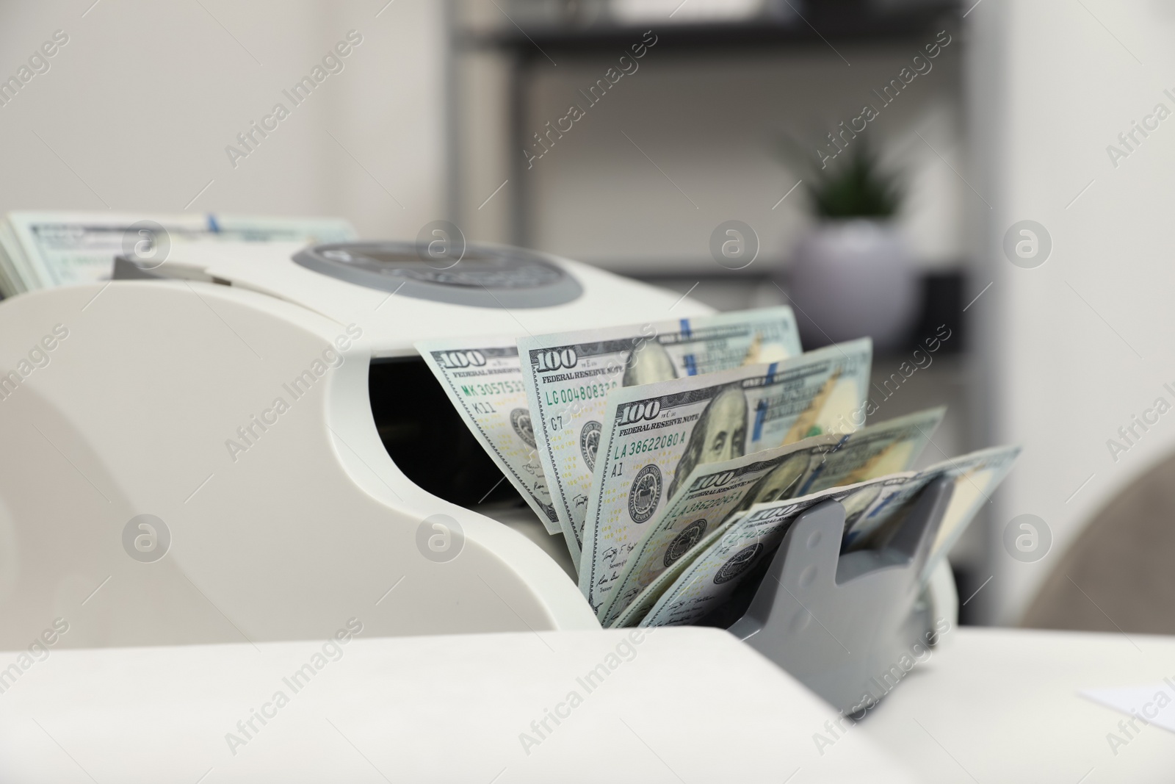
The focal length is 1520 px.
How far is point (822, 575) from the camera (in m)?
0.46
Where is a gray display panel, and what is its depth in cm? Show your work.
Location: (446, 272)
Edges: (294, 256), (581, 287)
Span in pixels = √((581 - 294)² + (287 - 256)²) = 289 px
True span ≈ 10.8 cm
Distance = focal length · true span / span in pixels = 1520 · 10.8 / 289 = 56.8 cm
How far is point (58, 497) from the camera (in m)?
0.50
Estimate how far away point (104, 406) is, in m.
0.50
